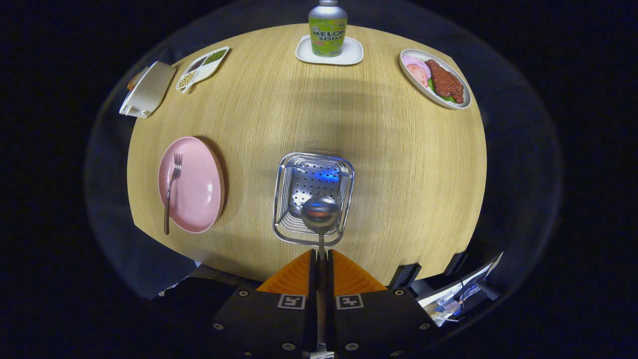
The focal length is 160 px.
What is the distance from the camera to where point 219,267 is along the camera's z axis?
0.287m

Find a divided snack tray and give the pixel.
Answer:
(202, 67)

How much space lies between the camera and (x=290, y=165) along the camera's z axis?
0.251 m

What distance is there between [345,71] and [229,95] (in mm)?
232

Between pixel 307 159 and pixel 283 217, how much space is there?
0.117 meters

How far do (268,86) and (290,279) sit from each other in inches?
13.01

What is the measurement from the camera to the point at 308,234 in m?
0.273

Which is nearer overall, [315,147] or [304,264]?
[304,264]

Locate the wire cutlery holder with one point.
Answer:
(285, 199)

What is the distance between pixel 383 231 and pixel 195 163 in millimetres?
391

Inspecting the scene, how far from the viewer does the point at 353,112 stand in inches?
9.68

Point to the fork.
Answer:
(176, 172)

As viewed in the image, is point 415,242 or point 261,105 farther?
point 415,242

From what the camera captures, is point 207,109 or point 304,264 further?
point 207,109

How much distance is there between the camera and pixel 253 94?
0.240 metres

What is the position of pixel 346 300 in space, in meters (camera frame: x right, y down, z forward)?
(0.012, 0.064, 0.061)

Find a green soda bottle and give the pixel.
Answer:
(327, 27)

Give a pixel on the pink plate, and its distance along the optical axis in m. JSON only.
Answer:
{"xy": [199, 189], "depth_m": 0.256}

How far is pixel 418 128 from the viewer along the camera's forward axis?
24.7 centimetres

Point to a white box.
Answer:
(147, 89)

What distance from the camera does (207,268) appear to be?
11.06 inches

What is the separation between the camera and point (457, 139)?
0.806 ft

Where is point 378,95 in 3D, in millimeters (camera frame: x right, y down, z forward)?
(99, -187, 239)
